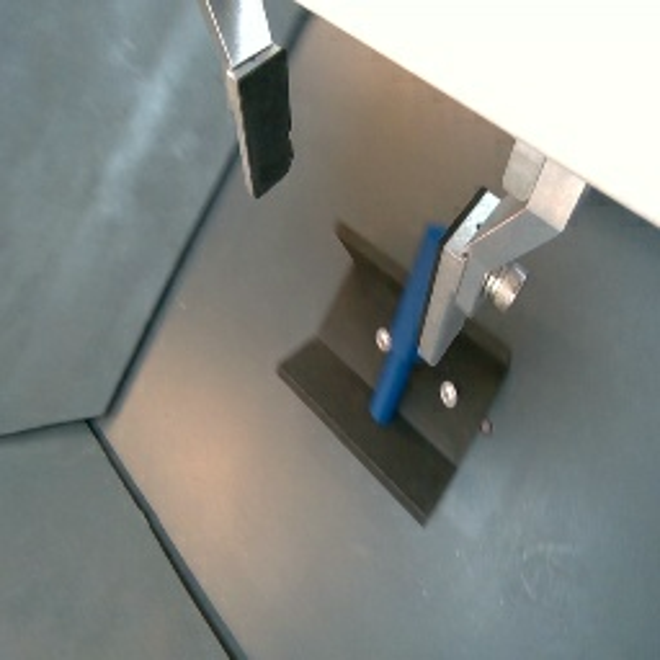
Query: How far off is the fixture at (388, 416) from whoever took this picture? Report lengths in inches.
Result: About 10.0 inches.
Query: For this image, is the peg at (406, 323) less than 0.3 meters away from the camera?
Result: yes
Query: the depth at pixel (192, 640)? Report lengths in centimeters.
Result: I'd estimate 28.5 centimeters.
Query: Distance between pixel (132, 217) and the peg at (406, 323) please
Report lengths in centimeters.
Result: Estimated: 25.7 centimeters.
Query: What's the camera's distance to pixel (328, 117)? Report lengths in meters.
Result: Estimated at 0.335 meters.
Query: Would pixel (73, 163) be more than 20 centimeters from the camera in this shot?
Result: yes
